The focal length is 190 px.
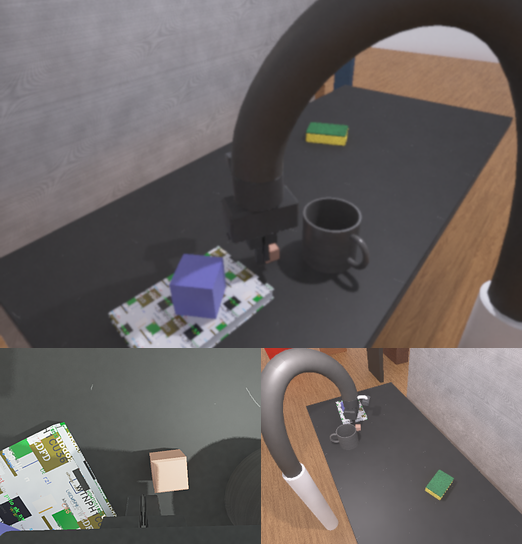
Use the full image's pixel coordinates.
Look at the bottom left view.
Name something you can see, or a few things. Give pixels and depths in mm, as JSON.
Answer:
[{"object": "block", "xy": [169, 470], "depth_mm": 134}]

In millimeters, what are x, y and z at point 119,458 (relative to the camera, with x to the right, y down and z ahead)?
(-8, 10, 159)

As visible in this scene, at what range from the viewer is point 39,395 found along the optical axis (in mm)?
150

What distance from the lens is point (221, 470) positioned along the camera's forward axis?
0.519 ft

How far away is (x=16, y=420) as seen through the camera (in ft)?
0.51

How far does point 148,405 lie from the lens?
0.15m

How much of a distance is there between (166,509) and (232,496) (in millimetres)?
55

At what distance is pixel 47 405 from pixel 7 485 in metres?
0.06

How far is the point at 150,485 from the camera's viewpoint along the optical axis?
0.16 m

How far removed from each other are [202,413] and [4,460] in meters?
0.15

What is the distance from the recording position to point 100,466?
6.33 inches

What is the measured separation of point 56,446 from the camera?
0.453 ft

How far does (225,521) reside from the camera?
0.552 feet

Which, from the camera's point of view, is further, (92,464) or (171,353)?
(92,464)

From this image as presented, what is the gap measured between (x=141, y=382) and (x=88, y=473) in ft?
0.27

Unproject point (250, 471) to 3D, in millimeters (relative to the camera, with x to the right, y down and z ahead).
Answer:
(90, 19, 139)
